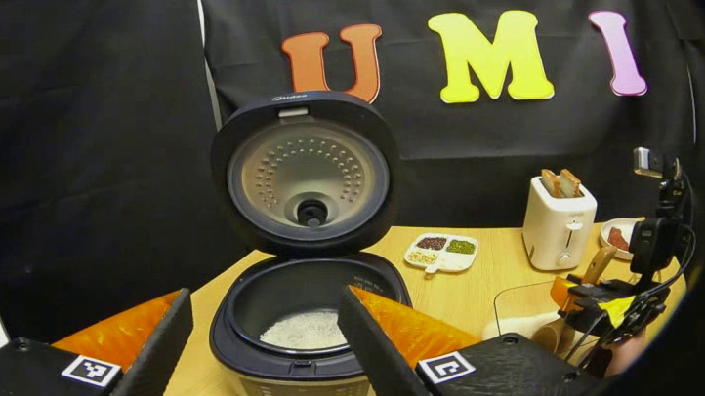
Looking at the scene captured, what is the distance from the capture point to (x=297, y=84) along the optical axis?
849 mm

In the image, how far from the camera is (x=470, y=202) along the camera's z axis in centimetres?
81.3

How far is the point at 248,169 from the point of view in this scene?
1.169 ft

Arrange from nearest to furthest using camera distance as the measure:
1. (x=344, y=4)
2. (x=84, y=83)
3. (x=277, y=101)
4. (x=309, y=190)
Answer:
(x=277, y=101) → (x=309, y=190) → (x=84, y=83) → (x=344, y=4)

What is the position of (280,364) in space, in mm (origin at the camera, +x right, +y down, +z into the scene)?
(-55, 184, 255)

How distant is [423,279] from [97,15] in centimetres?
114.3

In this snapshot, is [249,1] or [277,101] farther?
[249,1]

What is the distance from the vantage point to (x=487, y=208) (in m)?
0.805

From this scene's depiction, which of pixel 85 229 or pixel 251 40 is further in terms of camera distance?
pixel 251 40

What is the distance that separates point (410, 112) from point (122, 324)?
0.813 metres

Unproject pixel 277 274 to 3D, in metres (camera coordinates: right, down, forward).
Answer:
(-0.095, 0.120, 0.402)

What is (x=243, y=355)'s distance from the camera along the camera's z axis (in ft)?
0.866

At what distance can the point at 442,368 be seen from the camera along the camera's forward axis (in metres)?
0.078

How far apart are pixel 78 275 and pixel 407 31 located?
1237 millimetres

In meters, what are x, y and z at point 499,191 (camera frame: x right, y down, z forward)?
(0.404, -0.006, 0.783)

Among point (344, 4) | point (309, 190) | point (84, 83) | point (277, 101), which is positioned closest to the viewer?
point (277, 101)

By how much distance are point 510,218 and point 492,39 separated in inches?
21.30

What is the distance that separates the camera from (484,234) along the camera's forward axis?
27.88 inches

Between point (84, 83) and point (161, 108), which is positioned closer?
point (84, 83)

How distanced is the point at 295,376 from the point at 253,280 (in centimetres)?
17.1

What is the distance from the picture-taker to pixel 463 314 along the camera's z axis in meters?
0.461

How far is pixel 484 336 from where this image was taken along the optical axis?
1.314 feet

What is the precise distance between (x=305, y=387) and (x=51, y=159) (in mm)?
833
